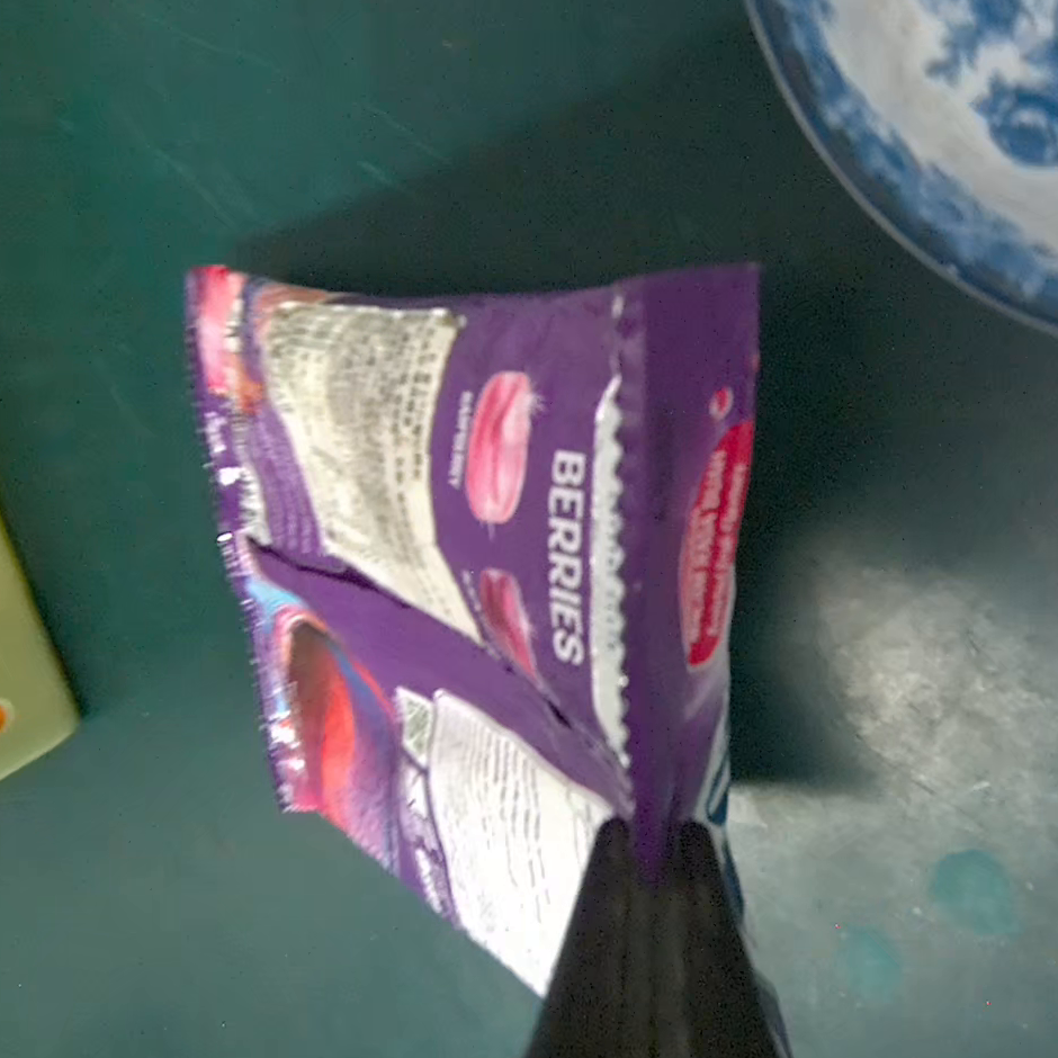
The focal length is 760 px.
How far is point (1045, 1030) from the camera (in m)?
0.153
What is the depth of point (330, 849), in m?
0.206
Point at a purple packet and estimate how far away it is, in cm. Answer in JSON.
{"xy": [482, 465], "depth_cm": 9.9}
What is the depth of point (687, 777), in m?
0.087
